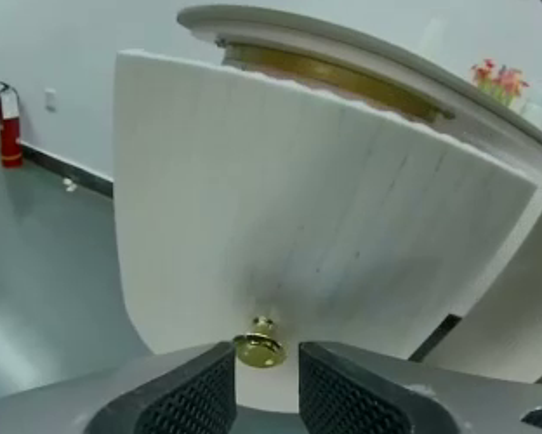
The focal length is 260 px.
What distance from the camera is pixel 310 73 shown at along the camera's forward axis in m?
0.26

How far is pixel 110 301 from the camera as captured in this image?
771 mm

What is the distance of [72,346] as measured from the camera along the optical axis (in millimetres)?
605

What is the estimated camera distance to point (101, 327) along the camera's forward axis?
0.69 metres

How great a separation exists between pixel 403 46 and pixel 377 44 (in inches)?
24.93

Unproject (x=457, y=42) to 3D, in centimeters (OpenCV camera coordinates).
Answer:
(54.4, -50.4, 58.9)

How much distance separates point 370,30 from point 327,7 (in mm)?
143

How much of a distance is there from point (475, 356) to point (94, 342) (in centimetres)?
111.2

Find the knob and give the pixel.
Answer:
(257, 344)

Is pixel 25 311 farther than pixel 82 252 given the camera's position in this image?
No

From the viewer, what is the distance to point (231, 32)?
242 mm

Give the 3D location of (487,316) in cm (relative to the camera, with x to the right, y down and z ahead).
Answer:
(61.3, 28.2, 60.2)

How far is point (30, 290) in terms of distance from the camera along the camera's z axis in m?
0.67

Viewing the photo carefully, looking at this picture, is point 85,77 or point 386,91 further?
point 85,77

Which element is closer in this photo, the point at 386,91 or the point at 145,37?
the point at 386,91

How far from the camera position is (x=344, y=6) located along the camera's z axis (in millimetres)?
630

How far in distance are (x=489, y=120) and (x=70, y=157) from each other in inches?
61.87

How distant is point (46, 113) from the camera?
1.06m
